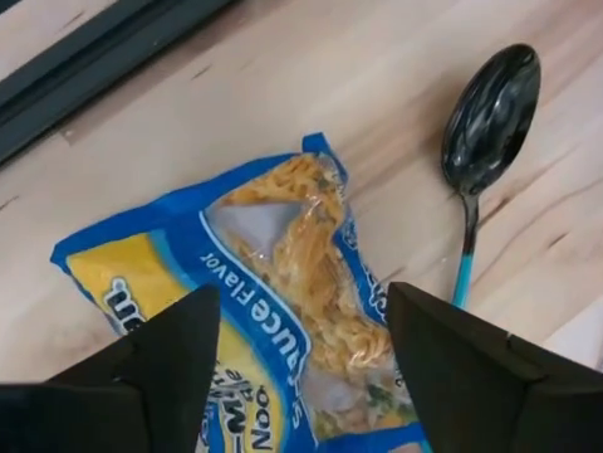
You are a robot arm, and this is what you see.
### Estimate the distance from the camera to the point at (293,43). I need it in millimeters.
around 170 millimeters

### which of the point at (545,337) and the point at (343,385) does the camera see from farther away
the point at (545,337)

### Locate a packet with one point. It may not be in the frame, in which case answer 'absent'.
(283,283)

